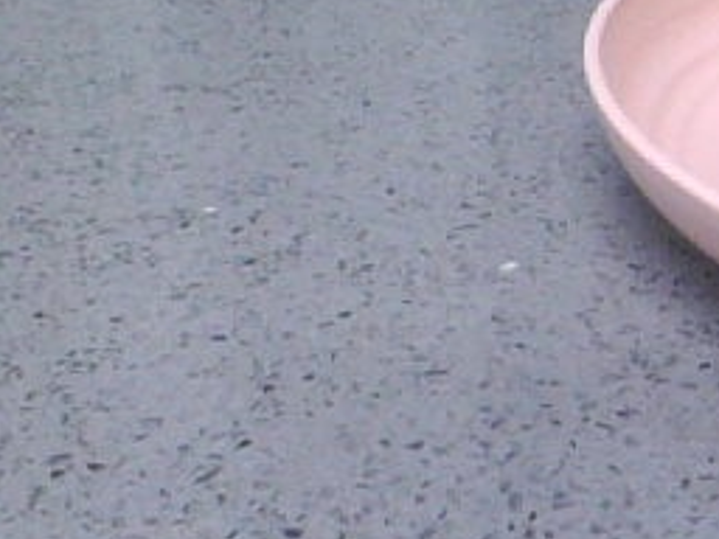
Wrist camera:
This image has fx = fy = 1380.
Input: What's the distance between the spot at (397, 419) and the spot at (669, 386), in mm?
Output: 45 millimeters or so.
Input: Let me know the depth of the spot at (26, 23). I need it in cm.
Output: That's 36.9 centimeters.
